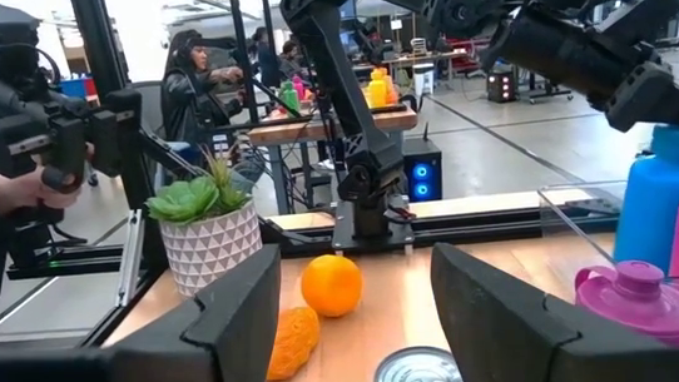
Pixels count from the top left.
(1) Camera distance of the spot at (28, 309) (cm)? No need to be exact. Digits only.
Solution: 218
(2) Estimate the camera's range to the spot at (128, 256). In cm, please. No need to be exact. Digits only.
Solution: 61
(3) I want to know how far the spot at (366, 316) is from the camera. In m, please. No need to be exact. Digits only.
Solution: 0.49
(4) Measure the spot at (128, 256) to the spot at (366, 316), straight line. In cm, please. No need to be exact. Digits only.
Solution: 38
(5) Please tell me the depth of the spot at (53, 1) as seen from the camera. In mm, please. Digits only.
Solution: 4430
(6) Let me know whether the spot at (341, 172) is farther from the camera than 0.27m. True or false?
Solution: True.
